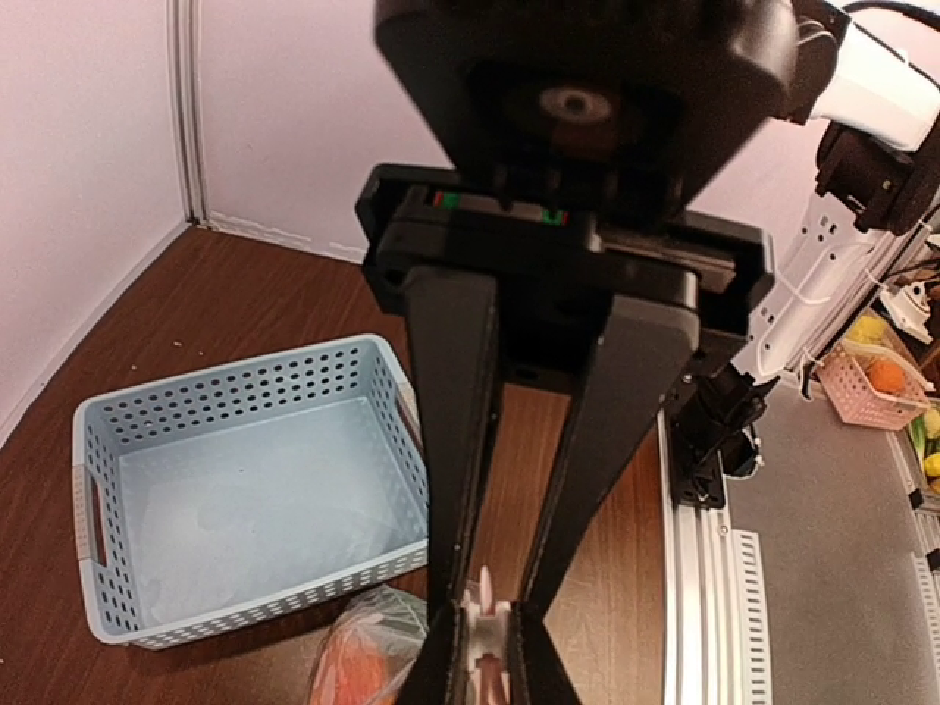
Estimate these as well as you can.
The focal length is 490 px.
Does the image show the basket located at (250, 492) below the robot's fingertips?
no
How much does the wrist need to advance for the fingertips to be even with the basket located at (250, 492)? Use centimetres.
25.5
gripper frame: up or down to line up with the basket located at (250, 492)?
down
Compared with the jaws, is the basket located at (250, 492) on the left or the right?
left
